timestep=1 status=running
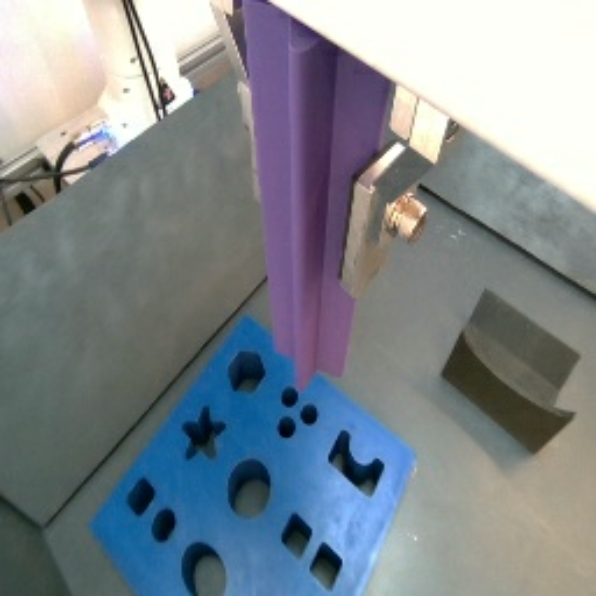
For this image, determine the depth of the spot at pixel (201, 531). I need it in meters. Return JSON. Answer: {"result_m": 0.336}
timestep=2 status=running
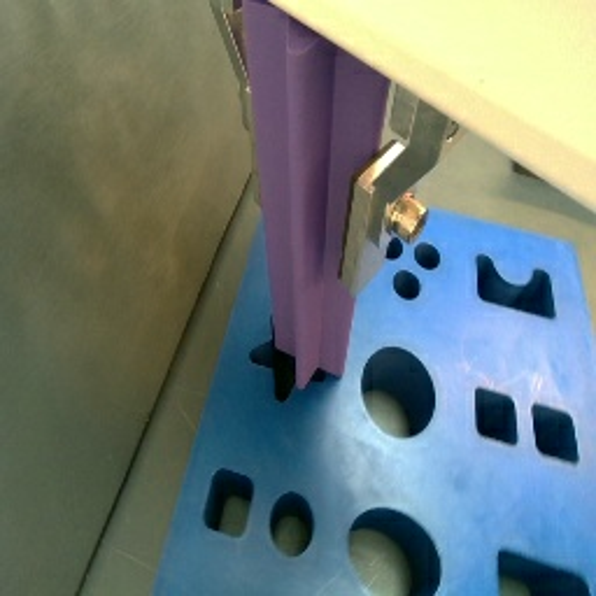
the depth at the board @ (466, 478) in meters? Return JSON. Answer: {"result_m": 0.194}
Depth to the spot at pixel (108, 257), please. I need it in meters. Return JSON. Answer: {"result_m": 0.243}
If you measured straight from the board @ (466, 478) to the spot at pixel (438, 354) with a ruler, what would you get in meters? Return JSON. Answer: {"result_m": 0.056}
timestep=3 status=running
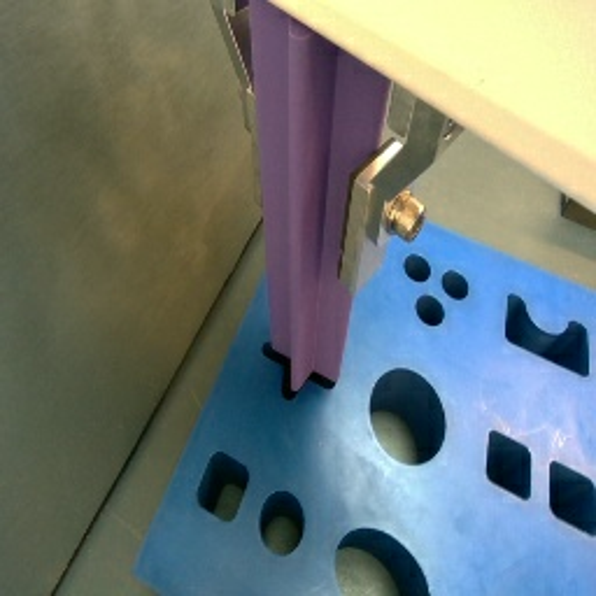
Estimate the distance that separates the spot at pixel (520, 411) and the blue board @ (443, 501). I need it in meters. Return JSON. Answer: {"result_m": 0.067}
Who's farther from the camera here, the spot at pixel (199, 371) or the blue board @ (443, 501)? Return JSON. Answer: {"result": "spot at pixel (199, 371)"}
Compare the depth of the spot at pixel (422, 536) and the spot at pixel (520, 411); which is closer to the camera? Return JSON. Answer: {"result": "spot at pixel (422, 536)"}
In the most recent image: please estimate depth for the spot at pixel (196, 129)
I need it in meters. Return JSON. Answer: {"result_m": 0.287}
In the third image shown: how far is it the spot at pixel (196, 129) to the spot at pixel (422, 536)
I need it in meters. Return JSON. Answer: {"result_m": 0.259}
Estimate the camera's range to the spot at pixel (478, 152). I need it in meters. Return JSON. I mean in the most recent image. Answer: {"result_m": 0.389}
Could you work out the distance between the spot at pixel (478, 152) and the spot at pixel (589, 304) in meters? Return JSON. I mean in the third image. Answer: {"result_m": 0.187}
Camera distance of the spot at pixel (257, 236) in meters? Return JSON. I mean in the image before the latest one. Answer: {"result_m": 0.263}
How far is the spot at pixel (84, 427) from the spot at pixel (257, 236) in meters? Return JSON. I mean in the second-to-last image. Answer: {"result_m": 0.144}
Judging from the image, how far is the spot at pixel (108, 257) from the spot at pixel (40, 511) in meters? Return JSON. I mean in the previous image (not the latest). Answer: {"result_m": 0.119}
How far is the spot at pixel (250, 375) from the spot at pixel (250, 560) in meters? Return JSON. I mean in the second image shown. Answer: {"result_m": 0.074}
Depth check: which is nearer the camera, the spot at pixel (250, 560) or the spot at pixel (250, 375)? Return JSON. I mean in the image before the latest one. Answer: {"result": "spot at pixel (250, 560)"}
